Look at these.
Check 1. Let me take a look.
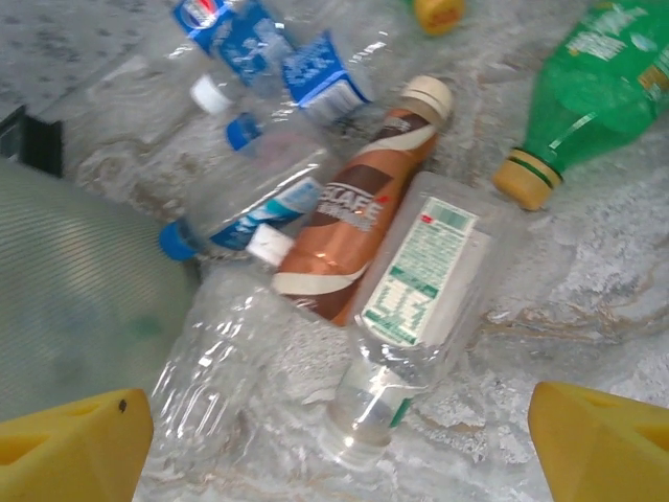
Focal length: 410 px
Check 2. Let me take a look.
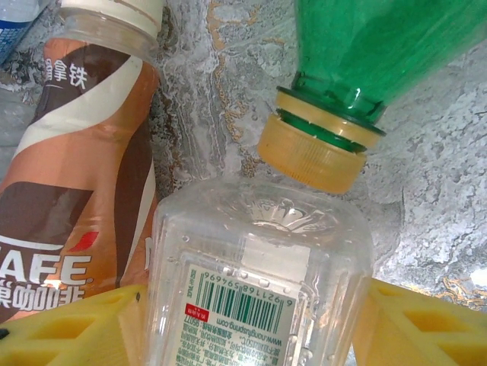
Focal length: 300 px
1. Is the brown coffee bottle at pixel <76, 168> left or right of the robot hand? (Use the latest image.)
left
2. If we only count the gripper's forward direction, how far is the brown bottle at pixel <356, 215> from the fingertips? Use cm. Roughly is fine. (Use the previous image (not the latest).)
around 15 cm
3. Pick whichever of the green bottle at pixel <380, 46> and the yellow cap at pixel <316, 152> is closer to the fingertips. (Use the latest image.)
the yellow cap
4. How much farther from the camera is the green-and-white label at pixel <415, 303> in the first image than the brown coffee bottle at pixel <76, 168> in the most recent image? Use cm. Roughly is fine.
11 cm
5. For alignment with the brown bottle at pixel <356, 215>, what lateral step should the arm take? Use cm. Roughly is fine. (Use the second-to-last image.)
right by 1 cm
